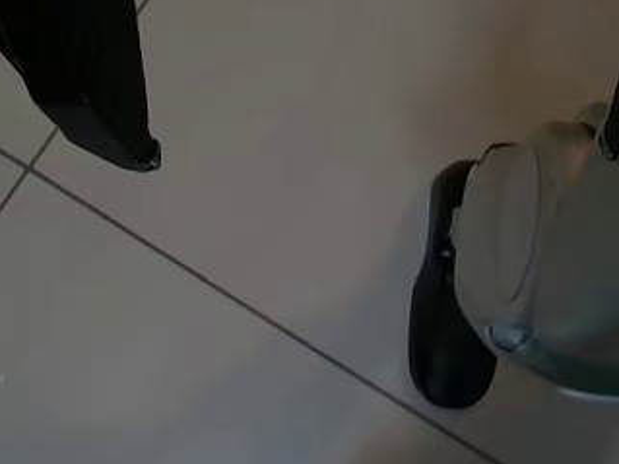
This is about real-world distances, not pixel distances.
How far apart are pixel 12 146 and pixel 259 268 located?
0.215 metres

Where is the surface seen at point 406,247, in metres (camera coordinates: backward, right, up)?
(-0.590, 0.073, -0.013)

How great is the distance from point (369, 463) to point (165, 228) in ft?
0.771

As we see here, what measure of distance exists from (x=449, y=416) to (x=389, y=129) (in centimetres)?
22.5

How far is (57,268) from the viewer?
583 mm

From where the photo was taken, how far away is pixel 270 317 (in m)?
0.580

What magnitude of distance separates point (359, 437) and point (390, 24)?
1.059 feet

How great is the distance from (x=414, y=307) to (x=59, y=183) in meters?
0.289

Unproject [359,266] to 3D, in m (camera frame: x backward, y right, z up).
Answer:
(-0.588, 0.038, -0.028)

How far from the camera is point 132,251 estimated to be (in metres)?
0.588

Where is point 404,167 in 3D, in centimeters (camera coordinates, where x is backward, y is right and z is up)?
(-60.0, 7.3, 4.9)

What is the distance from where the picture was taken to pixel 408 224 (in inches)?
23.36

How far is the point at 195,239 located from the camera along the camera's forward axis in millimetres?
592

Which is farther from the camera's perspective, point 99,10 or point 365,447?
point 365,447

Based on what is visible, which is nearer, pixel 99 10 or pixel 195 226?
pixel 99 10

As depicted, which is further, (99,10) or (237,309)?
(237,309)

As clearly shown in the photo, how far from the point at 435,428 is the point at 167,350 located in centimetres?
20.9

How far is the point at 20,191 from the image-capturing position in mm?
592

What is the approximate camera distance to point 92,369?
0.572 m

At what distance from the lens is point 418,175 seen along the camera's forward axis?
59.9cm

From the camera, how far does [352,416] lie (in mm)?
570
